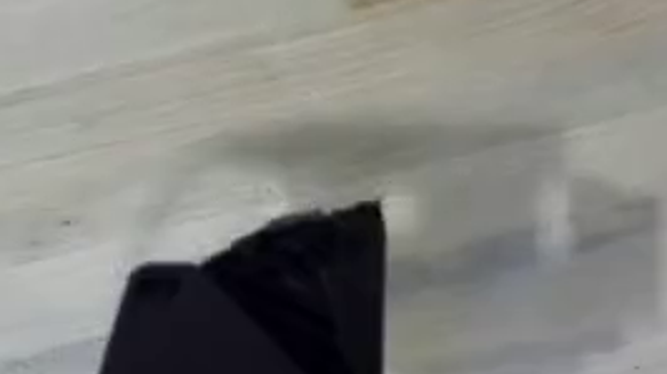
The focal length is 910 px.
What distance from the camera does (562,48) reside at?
0.491 m

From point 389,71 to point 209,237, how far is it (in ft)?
0.436

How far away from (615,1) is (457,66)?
0.308 feet

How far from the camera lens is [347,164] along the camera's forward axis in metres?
0.496

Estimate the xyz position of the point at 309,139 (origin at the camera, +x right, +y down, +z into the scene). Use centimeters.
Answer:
(-1.2, -2.6, 49.7)

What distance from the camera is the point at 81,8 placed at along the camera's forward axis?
0.502 meters

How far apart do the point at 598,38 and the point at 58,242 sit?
0.313 m

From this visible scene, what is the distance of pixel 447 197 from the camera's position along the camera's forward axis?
1.620 feet

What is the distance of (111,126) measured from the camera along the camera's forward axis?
501 millimetres

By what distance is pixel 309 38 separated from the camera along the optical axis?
497mm

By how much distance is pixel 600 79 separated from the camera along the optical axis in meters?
0.490

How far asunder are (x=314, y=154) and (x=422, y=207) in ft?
0.214

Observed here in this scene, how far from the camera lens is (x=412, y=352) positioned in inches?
19.45

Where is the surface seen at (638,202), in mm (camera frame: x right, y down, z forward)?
(166, 8, 490)

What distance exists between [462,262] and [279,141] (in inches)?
4.68

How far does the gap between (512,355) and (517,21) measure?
0.595ft

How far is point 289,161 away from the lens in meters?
0.497

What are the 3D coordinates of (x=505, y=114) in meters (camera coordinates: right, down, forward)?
(0.094, -0.040, 0.492)
